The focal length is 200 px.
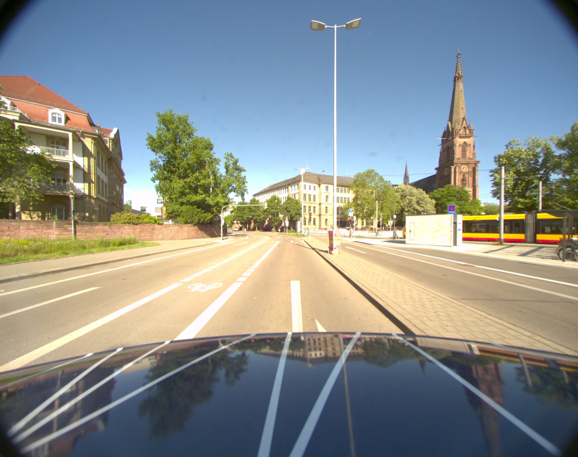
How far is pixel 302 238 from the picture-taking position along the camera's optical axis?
33.4 meters

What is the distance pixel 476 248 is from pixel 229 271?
1993 centimetres

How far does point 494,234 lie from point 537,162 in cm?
3875

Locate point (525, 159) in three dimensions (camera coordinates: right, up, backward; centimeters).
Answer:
(4767, 1434, -4102)

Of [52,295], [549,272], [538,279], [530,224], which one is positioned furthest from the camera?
[530,224]

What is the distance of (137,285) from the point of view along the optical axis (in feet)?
21.1

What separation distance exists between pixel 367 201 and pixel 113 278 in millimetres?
62704

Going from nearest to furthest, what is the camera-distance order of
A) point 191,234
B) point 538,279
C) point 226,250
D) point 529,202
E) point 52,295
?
point 52,295, point 538,279, point 226,250, point 191,234, point 529,202

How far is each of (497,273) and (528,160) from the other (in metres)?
58.0

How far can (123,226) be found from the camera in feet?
75.6

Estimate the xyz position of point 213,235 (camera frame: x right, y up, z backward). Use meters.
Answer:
(-13.75, -0.78, -36.46)

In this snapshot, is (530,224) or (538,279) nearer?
(538,279)

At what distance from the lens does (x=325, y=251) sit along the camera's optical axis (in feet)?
43.4

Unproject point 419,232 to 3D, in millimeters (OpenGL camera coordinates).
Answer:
(12159, -126, -19062)

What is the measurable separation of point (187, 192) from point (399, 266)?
109 feet

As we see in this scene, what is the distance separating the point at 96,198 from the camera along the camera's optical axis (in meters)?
30.5

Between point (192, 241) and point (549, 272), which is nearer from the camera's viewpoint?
point (549, 272)

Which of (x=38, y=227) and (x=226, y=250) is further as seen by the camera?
(x=38, y=227)

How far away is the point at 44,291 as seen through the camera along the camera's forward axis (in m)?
6.04

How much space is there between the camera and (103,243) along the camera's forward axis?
602 inches

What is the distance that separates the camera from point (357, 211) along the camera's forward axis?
2581 inches

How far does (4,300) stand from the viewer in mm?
5364

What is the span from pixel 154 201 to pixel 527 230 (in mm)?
95428
